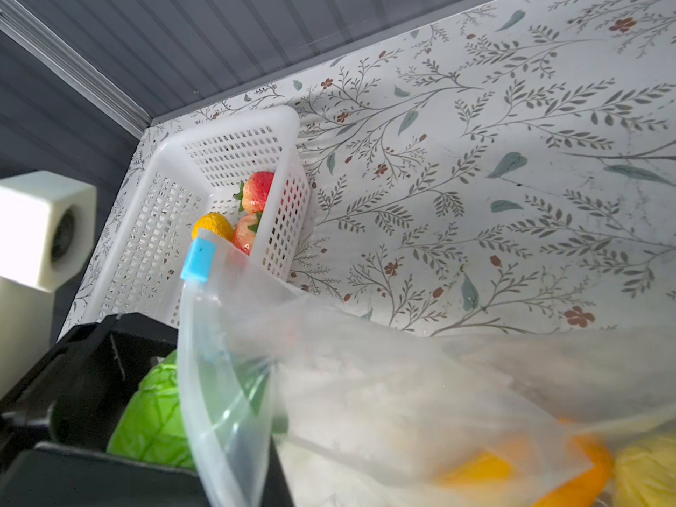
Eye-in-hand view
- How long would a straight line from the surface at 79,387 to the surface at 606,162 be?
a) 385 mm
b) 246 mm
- a
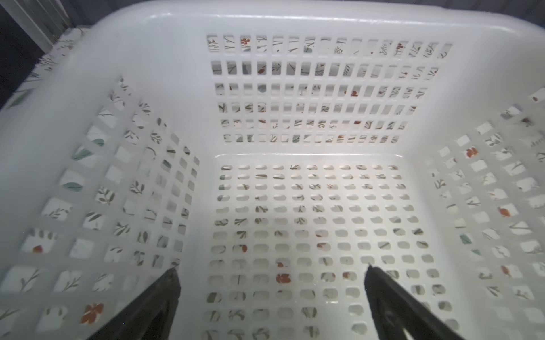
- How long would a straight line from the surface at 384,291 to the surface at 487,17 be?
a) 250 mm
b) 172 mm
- b
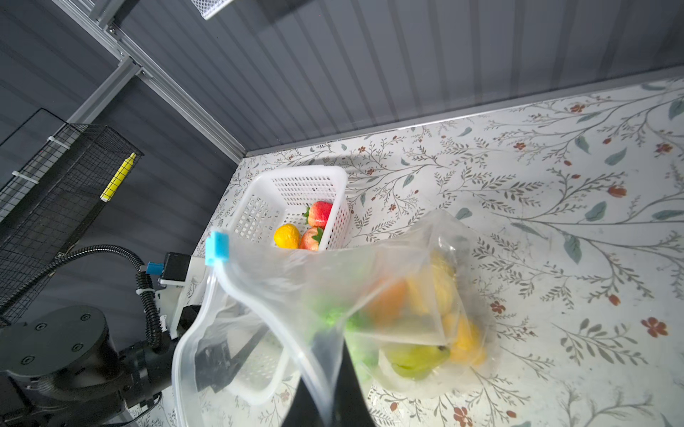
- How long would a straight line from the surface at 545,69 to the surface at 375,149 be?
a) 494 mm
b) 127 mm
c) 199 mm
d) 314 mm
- d
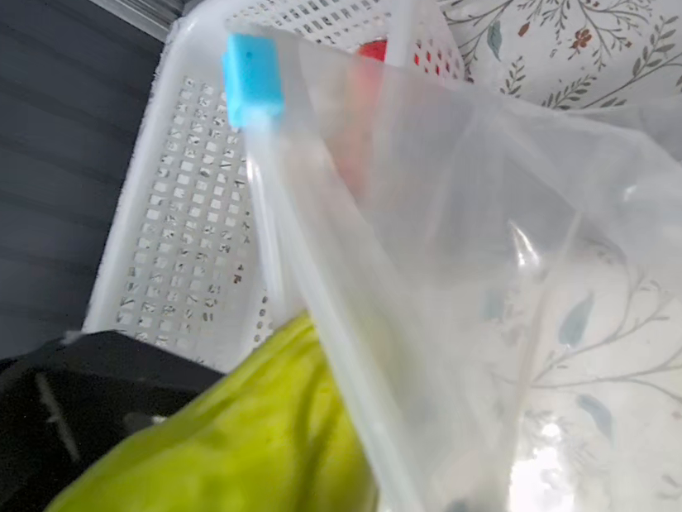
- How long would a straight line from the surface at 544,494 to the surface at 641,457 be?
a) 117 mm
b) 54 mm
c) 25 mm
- b
